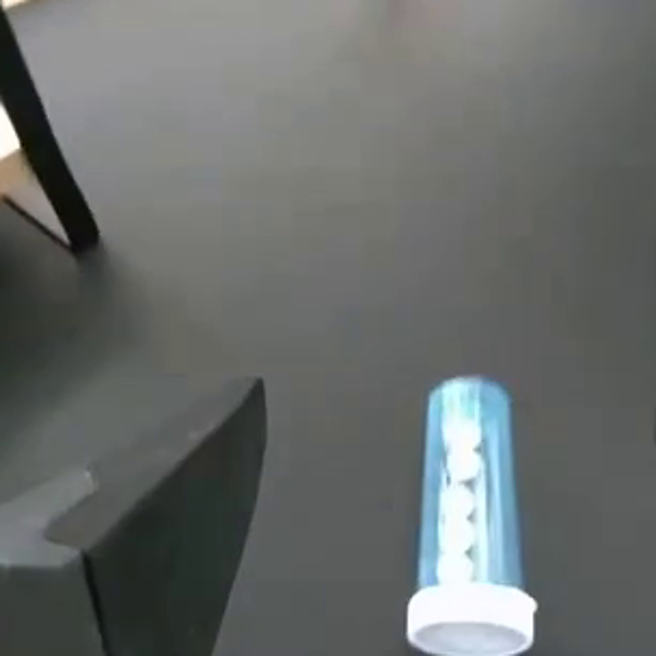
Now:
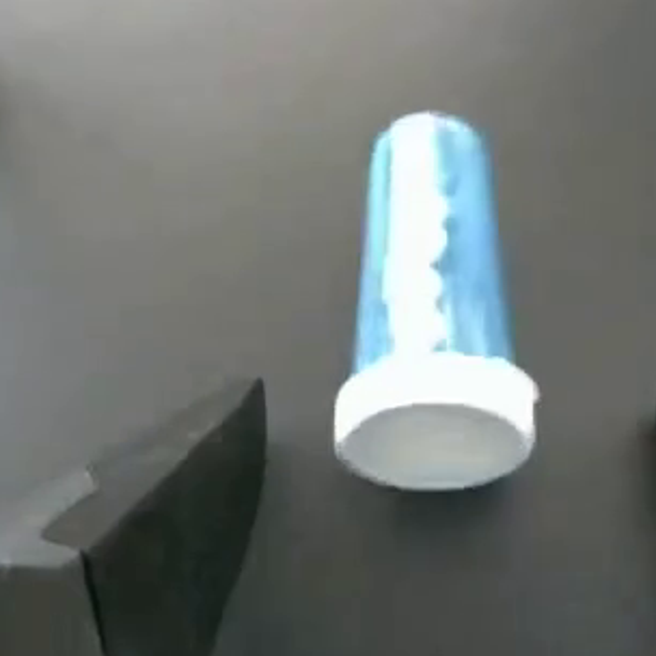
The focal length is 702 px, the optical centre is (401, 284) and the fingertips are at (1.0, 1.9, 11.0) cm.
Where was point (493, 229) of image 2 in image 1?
[512, 477]
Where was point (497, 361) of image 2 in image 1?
[513, 590]
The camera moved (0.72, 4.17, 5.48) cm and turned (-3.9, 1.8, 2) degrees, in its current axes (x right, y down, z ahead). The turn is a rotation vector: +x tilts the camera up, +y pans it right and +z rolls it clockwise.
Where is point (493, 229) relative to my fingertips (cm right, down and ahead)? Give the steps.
Match in image 1: (512, 477)
Lens distortion: small
Corrected for the turn = (512, 477) rotated by (3.9, -1.8, -2) degrees = (494, 422)
Shift in y = 422 - 229 = 193 px
Pixels from centre = 422 - 284 = 138 px
Depth = (focal length * move down - pixels from centre * move ahead) / shift = (702 * 4.17 - 138 * 5.48) / 193 = (2927.34 - 756.24) / 193 = 2171.1 / 193 = 11.2 cm
Right of the camera = (x - centre x) * depth / focal length = (493 - 401) * 11.2 / 702 = 1.5 cm
Down from the camera = (y - centre y) * depth / focal length = (229 - 284) * 11.2 / 702 = -0.9 cm
From the fingertips = (right, down, depth) - fingertips = (1.5, -0.9, 11.2) - (1.0, 1.9, 11.0) = (0.5, -2.8, 0.2) cm
Between the fingers? no
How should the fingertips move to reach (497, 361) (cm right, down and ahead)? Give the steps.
Match in image 1: (513, 590)
Lens distortion: small
Corrected for the turn = (513, 590) rotated by (3.9, -1.8, -2) degrees = (497, 530)
Shift in y = 530 - 361 = 169 px
Pixels from centre = 530 - 284 = 246 px
Depth = (focal length * move down - pixels from centre * move ahead) / shift = (702 * 4.17 - 246 * 5.48) / 169 = (2927.34 - 1348.08) / 169 = 1579.26 / 169 = 9.3 cm
Right of the camera = (x - centre x) * depth / focal length = (497 - 401) * 9.3 / 702 = 1.3 cm
Down from the camera = (y - centre y) * depth / focal length = (361 - 284) * 9.3 / 702 = 1.0 cm
From the fingertips = (right, down, depth) - fingertips = (1.3, 1.0, 9.3) - (1.0, 1.9, 11.0) = (0.3, -0.9, -1.7) cm
Between the fingers? maybe
